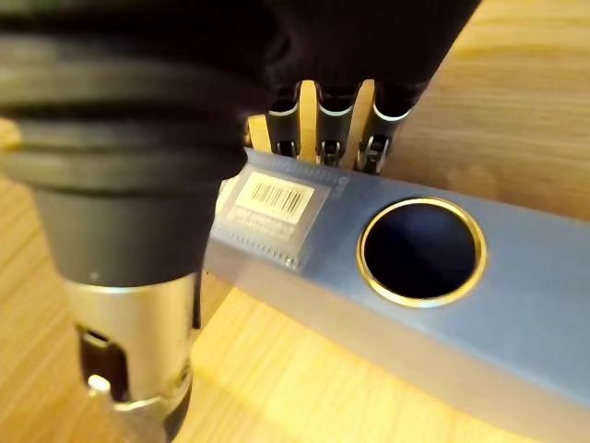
the blue folder seen at (516, 305) z distance from camera (centimeters): 8.8
pixel (248, 101) z distance from camera (centimeters): 5.7
pixel (339, 34) z distance from camera (centimeters): 7.3
pixel (21, 140) z distance from camera (centimeters): 4.6
pixel (191, 308) z distance from camera (centimeters): 7.6
